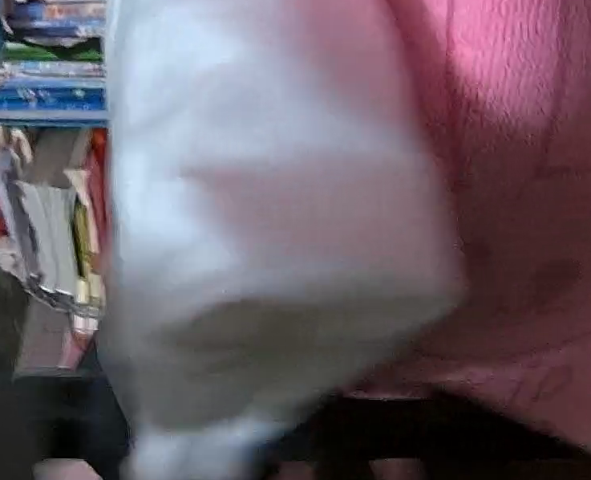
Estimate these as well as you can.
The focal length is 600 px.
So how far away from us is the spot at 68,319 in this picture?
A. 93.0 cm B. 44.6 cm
A
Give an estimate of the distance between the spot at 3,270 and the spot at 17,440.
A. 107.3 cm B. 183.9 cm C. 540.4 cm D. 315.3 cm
A
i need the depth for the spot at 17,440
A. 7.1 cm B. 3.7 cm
A
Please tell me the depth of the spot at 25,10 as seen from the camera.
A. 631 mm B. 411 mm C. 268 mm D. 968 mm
A
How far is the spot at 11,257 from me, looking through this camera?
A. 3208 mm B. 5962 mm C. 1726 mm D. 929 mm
D
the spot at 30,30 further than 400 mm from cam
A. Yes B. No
A
